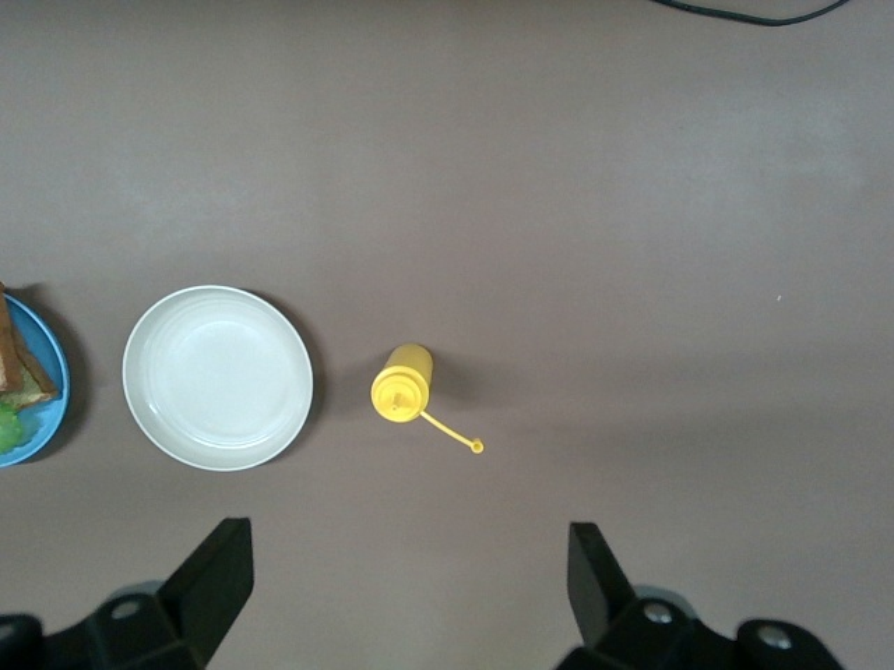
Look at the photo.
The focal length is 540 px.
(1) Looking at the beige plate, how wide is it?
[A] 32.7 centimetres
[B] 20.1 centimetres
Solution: [B]
